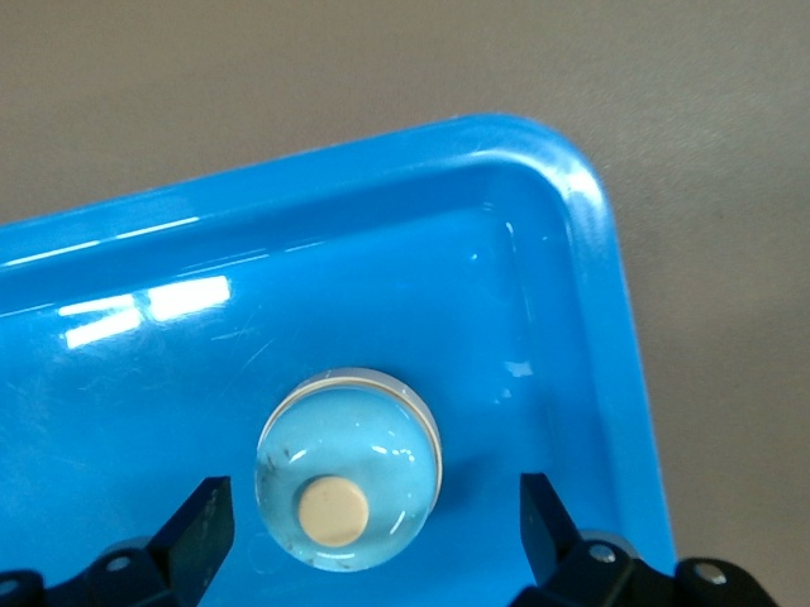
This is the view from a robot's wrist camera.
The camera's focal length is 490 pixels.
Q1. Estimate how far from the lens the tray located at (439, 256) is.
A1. 6.8 inches

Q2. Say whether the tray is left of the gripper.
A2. no

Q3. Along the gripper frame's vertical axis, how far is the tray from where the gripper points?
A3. 3.0 inches up

